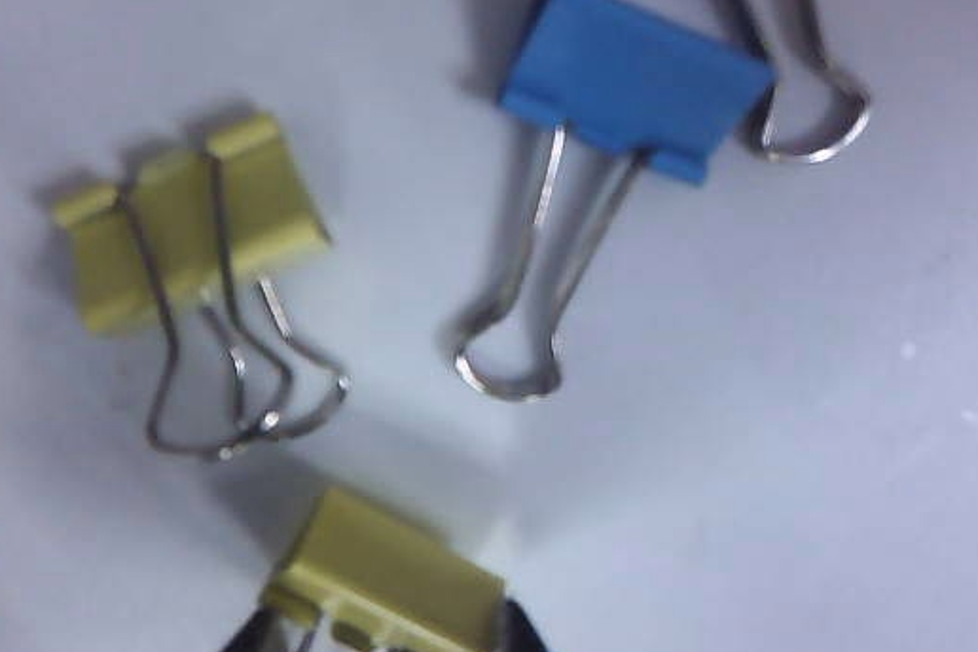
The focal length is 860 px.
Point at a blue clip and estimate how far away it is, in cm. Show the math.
Position in the image: (635, 84)
Endpoints: (525, 39), (730, 128)
Apparent size = √((730 - 525)² + (128 - 39)²) = 223 px
Real size ≈ 2.5 cm
Depth = focal length × real size / apparent size = 860 × 2.5 / 223 = 9.6 cm
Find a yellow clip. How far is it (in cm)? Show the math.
Position in the image: (395, 592)
Endpoints: (364, 651), (425, 533)
Apparent size = √((425 - 364)² + (651 - 533)²) = 133 px
Real size ≈ 1.5 cm
Depth = focal length × real size / apparent size = 860 × 1.5 / 133 = 9.7 cm
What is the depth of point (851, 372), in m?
0.112
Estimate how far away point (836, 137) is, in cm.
10.2
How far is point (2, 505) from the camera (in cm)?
10.2
